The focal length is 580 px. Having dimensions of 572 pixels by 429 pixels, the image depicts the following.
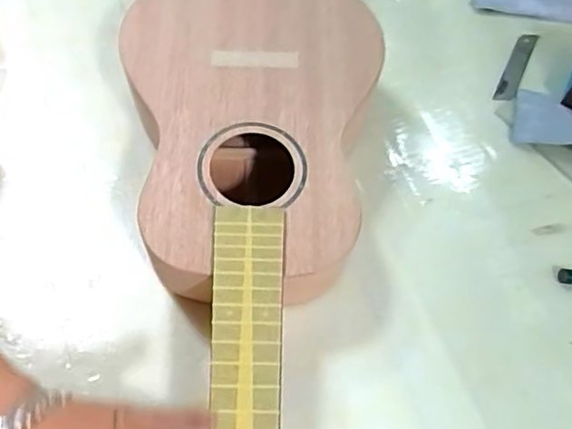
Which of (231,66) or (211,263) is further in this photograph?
(231,66)

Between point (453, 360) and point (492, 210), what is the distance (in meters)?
0.131

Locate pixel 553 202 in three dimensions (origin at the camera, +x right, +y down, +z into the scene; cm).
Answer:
(22.2, -1.0, 48.9)

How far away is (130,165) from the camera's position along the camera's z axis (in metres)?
0.483

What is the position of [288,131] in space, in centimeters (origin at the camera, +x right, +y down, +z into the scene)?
(0.2, -6.0, 42.1)

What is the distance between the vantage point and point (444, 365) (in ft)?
1.351

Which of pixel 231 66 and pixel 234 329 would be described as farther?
pixel 231 66

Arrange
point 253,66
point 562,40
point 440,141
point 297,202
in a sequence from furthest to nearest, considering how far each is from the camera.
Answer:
1. point 562,40
2. point 440,141
3. point 253,66
4. point 297,202

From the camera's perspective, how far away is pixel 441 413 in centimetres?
39.8

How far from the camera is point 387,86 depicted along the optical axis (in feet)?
1.741

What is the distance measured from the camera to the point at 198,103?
1.409ft

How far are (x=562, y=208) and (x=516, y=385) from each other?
15.9 cm

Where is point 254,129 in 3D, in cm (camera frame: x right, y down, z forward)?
(-2.3, -6.2, 42.2)

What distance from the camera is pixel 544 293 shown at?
0.452m

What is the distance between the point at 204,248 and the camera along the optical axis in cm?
37.6

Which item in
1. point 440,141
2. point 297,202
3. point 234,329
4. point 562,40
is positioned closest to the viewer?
point 234,329

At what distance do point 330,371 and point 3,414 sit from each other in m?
0.210

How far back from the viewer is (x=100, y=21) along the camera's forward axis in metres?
0.569

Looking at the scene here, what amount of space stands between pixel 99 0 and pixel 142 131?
0.581 ft

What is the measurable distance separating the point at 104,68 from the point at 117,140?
0.085m

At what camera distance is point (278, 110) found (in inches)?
16.90

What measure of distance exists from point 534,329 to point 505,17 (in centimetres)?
32.7

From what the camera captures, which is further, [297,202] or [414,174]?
[414,174]
